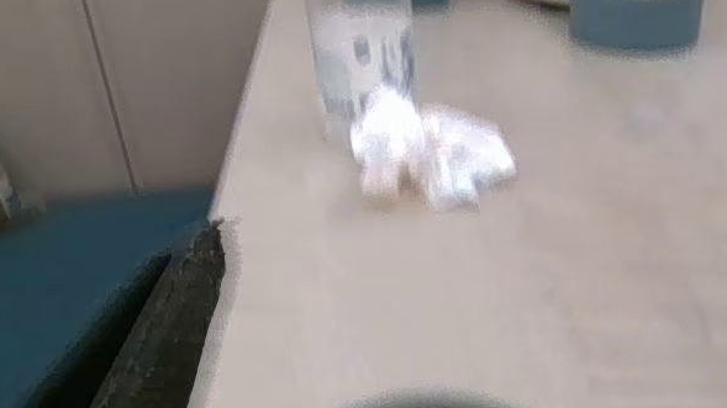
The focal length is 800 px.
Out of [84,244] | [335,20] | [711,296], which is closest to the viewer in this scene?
[711,296]

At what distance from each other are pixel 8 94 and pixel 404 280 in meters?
0.883

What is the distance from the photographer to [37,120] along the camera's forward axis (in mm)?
1139

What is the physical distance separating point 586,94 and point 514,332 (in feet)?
0.984

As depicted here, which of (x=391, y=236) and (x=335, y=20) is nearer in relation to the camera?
(x=391, y=236)

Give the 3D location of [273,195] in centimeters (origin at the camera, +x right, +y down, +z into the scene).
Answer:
(-5.4, -0.3, 49.6)

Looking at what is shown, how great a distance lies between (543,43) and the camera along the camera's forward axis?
0.714 m

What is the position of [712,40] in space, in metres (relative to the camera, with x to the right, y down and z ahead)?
(0.312, -0.146, 0.706)

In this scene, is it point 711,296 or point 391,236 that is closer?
point 711,296

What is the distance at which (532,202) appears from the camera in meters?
0.466

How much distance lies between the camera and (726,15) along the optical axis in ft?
2.517

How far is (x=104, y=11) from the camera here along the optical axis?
42.11 inches

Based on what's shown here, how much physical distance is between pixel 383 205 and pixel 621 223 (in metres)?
0.137

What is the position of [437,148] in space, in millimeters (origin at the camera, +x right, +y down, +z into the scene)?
(45, -32, 489)

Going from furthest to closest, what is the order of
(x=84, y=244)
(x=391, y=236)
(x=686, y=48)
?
1. (x=84, y=244)
2. (x=686, y=48)
3. (x=391, y=236)

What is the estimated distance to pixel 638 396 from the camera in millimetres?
317

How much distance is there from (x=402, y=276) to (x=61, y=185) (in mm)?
901

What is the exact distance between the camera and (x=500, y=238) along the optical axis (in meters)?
0.435

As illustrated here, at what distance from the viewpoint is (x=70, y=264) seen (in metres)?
0.973

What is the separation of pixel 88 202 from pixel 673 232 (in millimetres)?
864

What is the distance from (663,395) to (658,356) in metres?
0.024

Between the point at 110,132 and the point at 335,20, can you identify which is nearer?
the point at 335,20

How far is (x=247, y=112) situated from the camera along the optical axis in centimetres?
61.4
